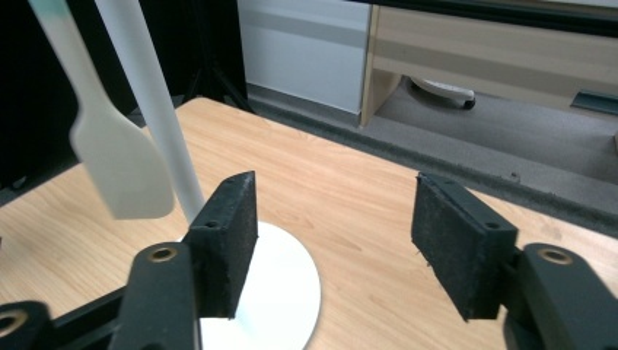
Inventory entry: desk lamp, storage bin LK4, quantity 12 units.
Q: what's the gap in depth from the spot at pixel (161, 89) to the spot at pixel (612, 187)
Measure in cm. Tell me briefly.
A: About 117.8 cm.
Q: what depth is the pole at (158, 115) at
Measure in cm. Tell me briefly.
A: 18.7 cm or so.
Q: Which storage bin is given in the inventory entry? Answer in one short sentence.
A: The storage bin is LK4.
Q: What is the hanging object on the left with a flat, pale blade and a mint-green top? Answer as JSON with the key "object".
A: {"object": "spatula"}
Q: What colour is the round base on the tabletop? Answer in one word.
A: White
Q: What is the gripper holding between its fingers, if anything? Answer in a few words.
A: Nothing, it is empty
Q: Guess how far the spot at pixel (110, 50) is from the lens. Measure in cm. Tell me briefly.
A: Roughly 142.8 cm.
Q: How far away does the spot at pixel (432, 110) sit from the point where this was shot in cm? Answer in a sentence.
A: The camera is 182.8 cm from the spot at pixel (432, 110).
